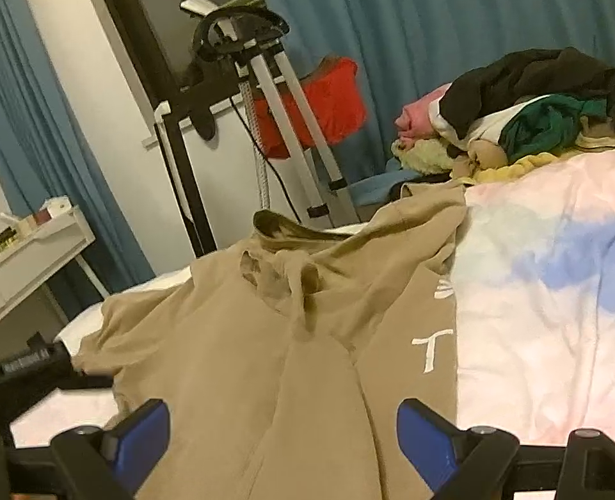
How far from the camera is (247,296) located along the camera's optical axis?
1.653 ft

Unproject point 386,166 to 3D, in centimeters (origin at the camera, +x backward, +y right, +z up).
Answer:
(-145.7, 24.5, 26.4)

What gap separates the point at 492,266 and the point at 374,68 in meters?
1.231

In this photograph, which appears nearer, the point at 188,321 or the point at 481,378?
the point at 481,378

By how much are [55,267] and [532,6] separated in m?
1.900

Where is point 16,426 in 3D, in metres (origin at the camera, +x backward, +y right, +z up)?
(-0.449, -0.338, -0.199)

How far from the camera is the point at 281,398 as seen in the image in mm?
322

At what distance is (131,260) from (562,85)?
1748 millimetres

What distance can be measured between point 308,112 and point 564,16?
957mm

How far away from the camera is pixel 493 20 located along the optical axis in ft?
4.458

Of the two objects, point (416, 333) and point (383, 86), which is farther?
point (383, 86)

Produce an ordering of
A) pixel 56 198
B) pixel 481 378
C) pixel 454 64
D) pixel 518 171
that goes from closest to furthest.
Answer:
pixel 481 378 < pixel 518 171 < pixel 454 64 < pixel 56 198

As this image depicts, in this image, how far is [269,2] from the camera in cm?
138.7

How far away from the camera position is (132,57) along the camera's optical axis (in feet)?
5.869

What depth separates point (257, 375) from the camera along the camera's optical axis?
14.35 inches

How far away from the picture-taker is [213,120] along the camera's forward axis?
5.647 ft

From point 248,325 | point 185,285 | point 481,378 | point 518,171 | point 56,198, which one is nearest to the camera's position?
point 481,378

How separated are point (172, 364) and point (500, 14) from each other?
149.1 centimetres

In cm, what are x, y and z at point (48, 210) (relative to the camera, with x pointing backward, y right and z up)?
(-171.6, -103.8, 17.9)

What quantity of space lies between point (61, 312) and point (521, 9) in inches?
88.05

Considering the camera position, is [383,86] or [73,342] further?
[383,86]

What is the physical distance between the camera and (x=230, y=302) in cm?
49.5

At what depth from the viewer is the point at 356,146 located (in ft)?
5.060
